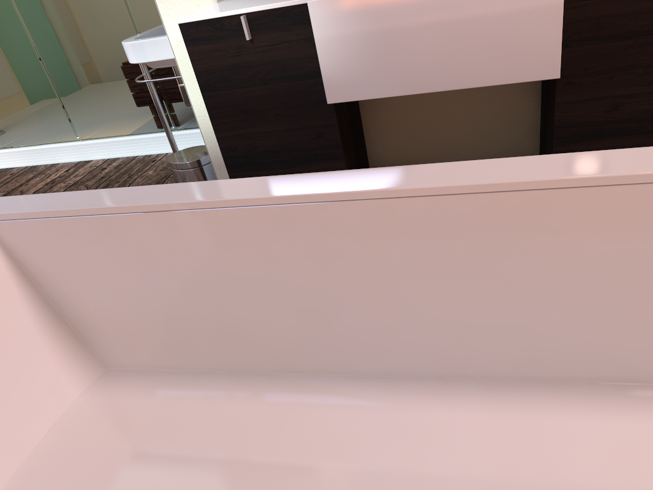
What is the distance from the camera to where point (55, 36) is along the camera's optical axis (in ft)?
10.7

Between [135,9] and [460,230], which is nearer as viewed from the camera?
[460,230]

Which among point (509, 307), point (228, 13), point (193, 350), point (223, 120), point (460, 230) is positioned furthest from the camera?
point (223, 120)

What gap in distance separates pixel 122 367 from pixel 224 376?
9.6 inches

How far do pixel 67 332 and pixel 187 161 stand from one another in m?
1.35

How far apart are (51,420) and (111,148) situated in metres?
2.84

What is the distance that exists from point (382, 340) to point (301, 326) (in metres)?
0.15

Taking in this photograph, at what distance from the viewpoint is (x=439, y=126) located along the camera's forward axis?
206 centimetres

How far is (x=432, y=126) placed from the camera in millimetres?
2064

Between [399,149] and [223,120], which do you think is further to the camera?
[399,149]

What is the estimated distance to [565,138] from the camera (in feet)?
5.32

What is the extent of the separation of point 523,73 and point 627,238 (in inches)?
31.5

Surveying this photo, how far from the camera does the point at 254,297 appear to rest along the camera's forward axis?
1047 mm

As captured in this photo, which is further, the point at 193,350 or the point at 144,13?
the point at 144,13

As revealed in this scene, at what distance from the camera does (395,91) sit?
156cm

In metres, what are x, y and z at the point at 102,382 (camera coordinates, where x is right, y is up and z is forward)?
(-0.47, -0.24, 1.18)

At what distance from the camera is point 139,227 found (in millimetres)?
1007

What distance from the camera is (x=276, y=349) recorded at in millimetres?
1096

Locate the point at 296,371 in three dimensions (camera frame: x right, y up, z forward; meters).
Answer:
(-0.06, -0.20, 1.10)

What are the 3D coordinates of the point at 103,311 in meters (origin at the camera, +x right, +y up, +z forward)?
(-0.46, -0.09, 1.16)

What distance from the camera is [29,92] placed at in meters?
3.50

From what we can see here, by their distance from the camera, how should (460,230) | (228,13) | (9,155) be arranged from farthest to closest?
(9,155), (228,13), (460,230)

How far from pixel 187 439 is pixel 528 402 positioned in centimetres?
59
